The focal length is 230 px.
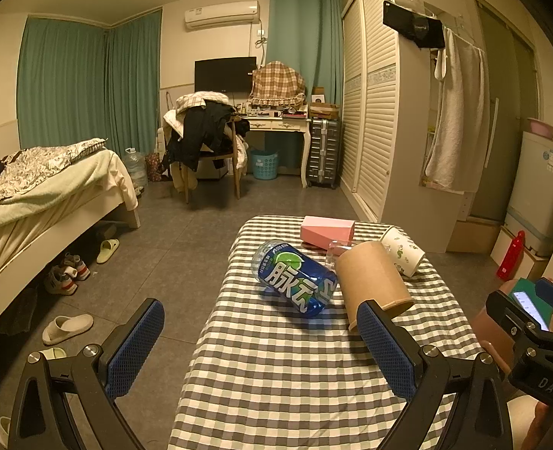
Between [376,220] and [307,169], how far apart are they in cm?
116.5

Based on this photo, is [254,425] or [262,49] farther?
[262,49]

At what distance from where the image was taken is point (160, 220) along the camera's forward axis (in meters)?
1.640

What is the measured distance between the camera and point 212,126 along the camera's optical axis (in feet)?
4.737

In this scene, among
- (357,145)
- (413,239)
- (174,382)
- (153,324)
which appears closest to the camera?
(153,324)

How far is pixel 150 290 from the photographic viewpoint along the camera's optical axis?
38.83 inches

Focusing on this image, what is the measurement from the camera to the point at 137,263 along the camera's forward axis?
115.9cm

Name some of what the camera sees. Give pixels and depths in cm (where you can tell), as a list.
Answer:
- blue drink bottle [294,276]: 28.3 cm
- pink box [328,231]: 41.9 cm
- brown paper cup [373,280]: 23.7 cm
- bed [21,210]
- checkered table [288,377]: 21.2 cm

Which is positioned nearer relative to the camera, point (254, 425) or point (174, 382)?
point (254, 425)

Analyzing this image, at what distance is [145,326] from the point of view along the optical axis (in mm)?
82

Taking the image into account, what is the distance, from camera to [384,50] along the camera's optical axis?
113.6 cm

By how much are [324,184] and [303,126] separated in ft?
2.223

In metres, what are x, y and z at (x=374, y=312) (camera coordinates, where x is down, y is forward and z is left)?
(0.039, 0.096, -0.046)

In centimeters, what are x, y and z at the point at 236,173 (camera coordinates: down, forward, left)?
(-43.4, 193.8, 33.5)

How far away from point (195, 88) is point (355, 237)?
2.722 m

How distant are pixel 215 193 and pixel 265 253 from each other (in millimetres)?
1956

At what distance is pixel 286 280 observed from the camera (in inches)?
11.37

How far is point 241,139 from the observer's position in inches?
74.00
